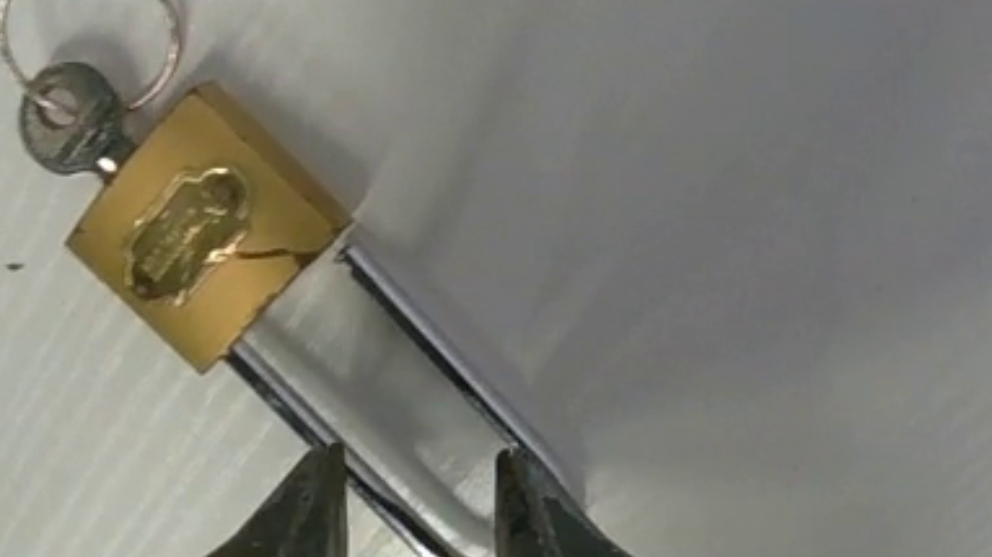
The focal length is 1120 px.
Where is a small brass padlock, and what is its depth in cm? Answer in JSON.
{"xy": [211, 221], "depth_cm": 14.3}
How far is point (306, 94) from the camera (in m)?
0.146
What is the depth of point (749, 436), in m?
0.151
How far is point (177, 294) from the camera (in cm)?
14.7
